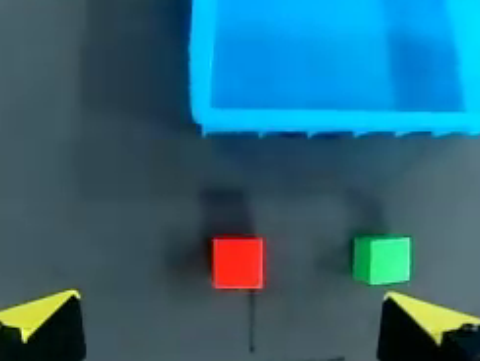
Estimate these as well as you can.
[request] If this photo were printed on clear film and viewed from the back, would the green cube at (383, 256) be on the right or left of the red cube at (236, 256)?
[reply] left
[request] A snug case is made for the red cube at (236, 256) and another for the blue plastic box at (353, 10). Which case should the gripper reach for to store the red cube at (236, 256), the smaller box or the bigger box?
[reply] the smaller box
[request] Going sideways from the right border of the picture to the green cube at (383, 256), would the path cross the red cube at (236, 256)'s horizontal position?
[reply] no
[request] From one position equally far from both, which of the blue plastic box at (353, 10) or the red cube at (236, 256) would still fit entirely in the frame at a tighter zoom?
[reply] the red cube
